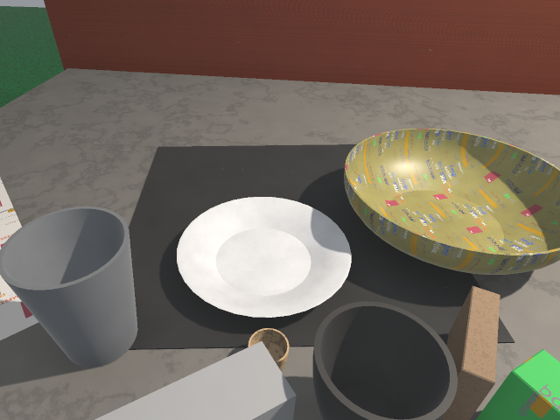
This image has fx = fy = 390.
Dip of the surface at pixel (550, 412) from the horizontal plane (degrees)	89 degrees
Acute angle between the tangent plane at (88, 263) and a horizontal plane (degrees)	83 degrees
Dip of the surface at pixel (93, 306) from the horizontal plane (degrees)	83 degrees
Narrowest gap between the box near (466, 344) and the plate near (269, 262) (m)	0.092 m
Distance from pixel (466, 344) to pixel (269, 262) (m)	0.189 m
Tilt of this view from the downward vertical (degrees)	53 degrees
